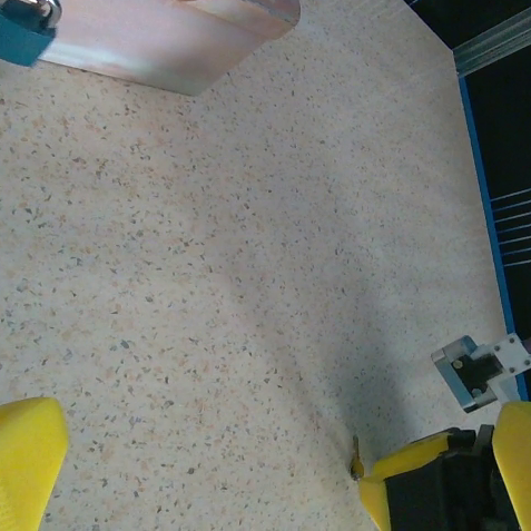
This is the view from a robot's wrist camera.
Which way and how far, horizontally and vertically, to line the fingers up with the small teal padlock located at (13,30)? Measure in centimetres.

10.6 centimetres left, 7.8 centimetres up.

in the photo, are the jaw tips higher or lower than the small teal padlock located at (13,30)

Lower.

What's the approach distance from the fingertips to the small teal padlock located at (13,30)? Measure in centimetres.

12.4 centimetres.

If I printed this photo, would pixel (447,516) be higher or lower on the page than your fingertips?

Lower.

